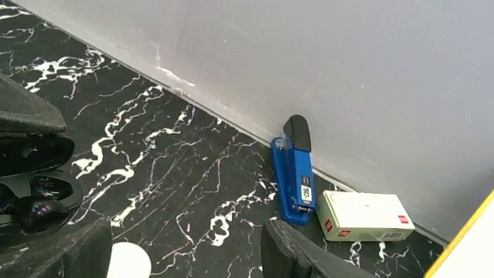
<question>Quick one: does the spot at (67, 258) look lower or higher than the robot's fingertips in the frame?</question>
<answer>In the frame, the spot at (67, 258) appears lower than the robot's fingertips.</answer>
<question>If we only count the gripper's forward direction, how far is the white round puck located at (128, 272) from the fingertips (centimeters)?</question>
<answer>Close to 7.0 cm.</answer>
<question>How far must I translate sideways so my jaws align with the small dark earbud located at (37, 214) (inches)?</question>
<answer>Roughly 2.1 in left for the small dark earbud located at (37, 214).</answer>
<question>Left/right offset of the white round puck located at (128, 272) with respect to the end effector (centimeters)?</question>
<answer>For the white round puck located at (128, 272): 6.0 cm left.</answer>
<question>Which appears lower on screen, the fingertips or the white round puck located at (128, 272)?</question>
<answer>The white round puck located at (128, 272) is lower in the picture.</answer>
